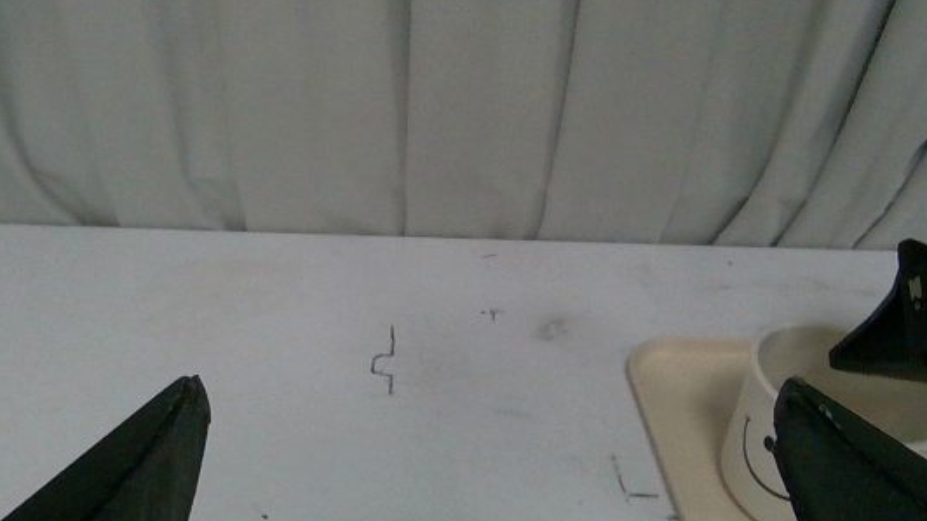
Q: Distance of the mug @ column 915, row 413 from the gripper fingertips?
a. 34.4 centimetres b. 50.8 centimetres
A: a
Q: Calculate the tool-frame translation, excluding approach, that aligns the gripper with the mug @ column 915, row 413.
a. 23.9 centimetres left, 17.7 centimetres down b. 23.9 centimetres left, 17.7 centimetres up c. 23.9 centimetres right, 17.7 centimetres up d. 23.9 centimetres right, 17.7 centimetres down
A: d
